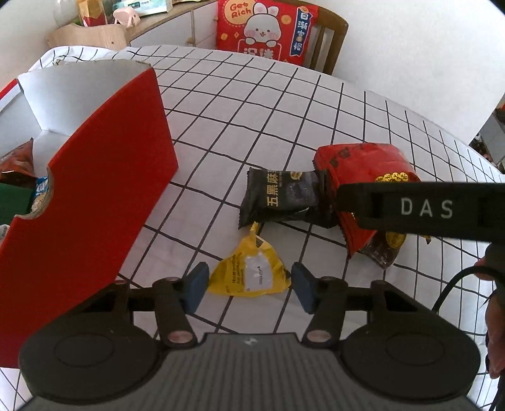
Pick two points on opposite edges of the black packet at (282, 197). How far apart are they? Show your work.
True span ≈ 6.8 cm
Endpoints: (243, 198), (330, 197)
Span in pixels = √((330 - 243)² + (198 - 197)²) = 87 px
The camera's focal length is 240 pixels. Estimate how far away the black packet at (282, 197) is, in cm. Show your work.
Depth = focal length · true span / span in pixels = 240 · 6.8 / 87 = 18.8 cm
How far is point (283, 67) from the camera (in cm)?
32.5
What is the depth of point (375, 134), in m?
0.26
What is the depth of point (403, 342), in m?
0.05
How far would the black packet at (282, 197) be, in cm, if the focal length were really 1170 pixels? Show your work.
Depth = focal length · true span / span in pixels = 1170 · 6.8 / 87 = 91.4 cm
